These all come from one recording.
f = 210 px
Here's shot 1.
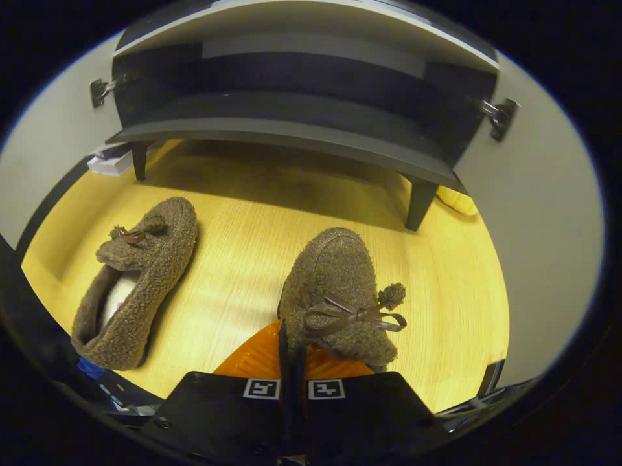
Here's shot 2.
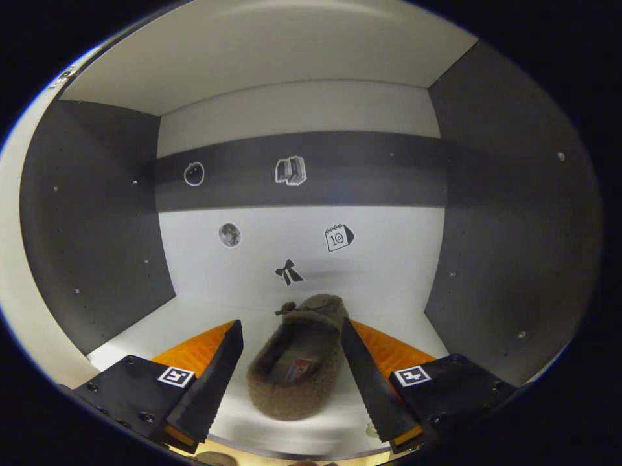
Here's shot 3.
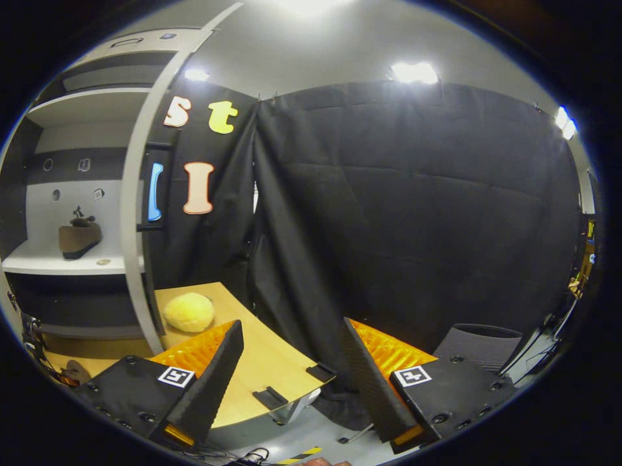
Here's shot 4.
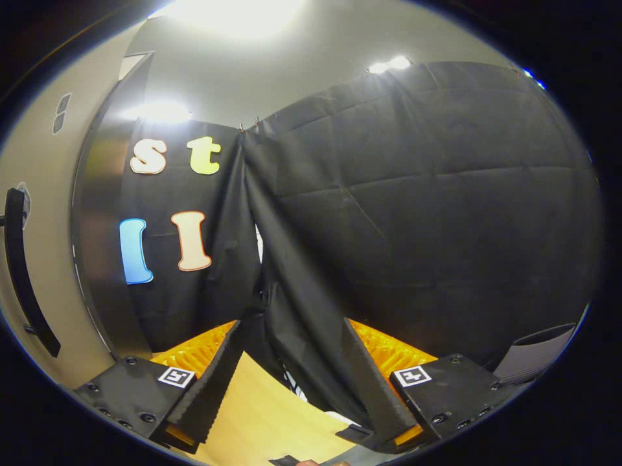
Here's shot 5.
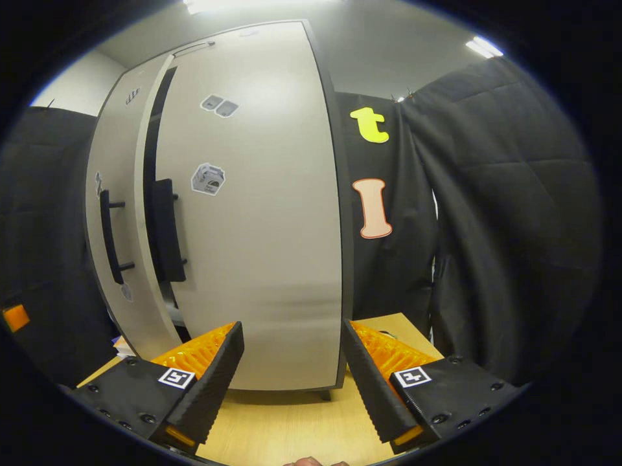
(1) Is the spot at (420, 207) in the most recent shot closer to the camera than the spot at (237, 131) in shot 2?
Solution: No
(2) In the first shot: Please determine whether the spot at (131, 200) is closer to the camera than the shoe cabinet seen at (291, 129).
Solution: No
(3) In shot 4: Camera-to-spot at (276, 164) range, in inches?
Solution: 35.8
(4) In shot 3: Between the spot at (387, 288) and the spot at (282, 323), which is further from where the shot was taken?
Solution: spot at (282, 323)
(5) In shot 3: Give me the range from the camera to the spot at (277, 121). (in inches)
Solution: 40.9
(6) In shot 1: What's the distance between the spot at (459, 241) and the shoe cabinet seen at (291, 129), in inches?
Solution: 12.8
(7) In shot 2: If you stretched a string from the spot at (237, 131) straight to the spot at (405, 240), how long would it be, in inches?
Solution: 12.1
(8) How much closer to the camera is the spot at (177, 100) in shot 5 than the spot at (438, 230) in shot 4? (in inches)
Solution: 12.6
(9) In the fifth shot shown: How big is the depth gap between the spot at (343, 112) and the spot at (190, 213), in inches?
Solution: 28.0
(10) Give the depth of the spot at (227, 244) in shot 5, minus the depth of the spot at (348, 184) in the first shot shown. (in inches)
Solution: -3.5
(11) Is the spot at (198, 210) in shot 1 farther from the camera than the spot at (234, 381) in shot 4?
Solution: No
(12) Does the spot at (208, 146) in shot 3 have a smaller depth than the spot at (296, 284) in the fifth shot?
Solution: No
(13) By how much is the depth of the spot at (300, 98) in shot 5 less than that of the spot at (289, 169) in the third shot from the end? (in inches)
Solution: 28.7
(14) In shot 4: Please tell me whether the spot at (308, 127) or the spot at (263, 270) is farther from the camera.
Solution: spot at (263, 270)
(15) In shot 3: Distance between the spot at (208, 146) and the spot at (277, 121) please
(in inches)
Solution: 17.1
